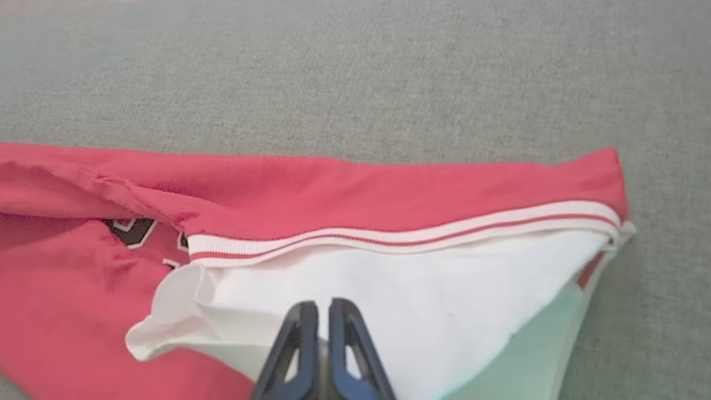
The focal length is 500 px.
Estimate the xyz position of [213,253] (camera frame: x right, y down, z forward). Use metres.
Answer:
(-0.058, 0.021, 0.197)

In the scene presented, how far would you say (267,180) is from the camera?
0.788ft

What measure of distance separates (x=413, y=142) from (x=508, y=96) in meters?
0.051

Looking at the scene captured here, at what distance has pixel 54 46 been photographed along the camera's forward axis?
16.89 inches

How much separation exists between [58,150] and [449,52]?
0.755 feet

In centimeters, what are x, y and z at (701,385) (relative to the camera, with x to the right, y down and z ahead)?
(11.6, 6.2, 16.7)

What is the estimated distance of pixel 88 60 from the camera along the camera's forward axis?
392 millimetres

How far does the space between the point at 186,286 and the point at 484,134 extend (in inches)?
6.03

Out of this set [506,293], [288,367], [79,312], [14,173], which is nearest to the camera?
[288,367]

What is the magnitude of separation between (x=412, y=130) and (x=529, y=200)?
81 mm

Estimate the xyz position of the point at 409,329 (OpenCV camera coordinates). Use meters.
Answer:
(0.016, 0.038, 0.146)

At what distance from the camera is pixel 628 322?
0.601ft

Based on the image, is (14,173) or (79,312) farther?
(14,173)

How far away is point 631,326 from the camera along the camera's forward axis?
0.597ft

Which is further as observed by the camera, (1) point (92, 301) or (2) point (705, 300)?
(1) point (92, 301)

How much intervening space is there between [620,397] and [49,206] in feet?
0.934

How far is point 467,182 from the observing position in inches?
8.45

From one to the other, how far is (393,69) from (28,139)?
258mm

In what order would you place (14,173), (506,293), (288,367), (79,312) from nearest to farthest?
(288,367)
(506,293)
(79,312)
(14,173)

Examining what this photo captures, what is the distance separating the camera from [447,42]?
29.7 cm

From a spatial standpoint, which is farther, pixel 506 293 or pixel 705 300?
pixel 705 300

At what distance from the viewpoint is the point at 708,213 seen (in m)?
0.201

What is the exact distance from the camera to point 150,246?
248 mm
